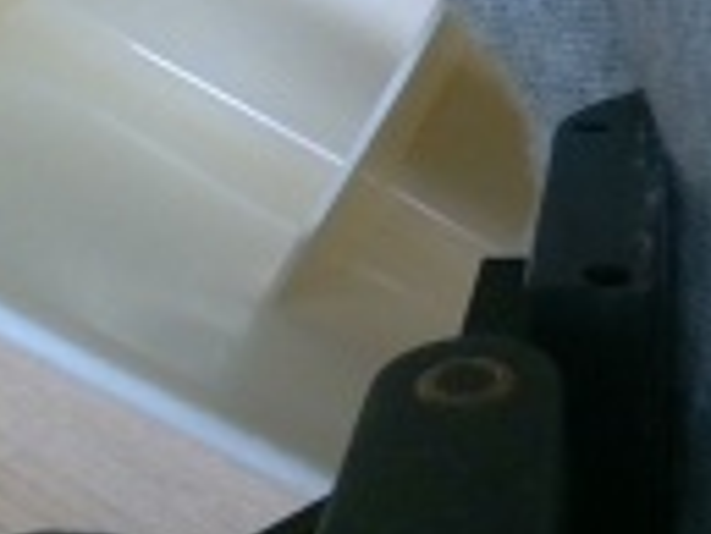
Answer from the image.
The spot at 79,173 is at a depth of 14.3 cm.
In camera coordinates, the spot at 52,311 has a depth of 11.0 cm.
The z-distance from the camera to the spot at 173,222 is 14.3 cm.
Of the spot at 272,514 and the spot at 702,305, the one nearer the lens is the spot at 702,305.
Taking depth into account, the spot at 702,305 and the spot at 79,173 are 8.1 cm apart.
Along the camera's viewing axis, the spot at 609,283 is 7.5 cm out.
The image puts the spot at 377,333 at a depth of 14.2 cm.
The spot at 609,283 lies at a distance from the spot at 272,514 of about 12.7 cm.
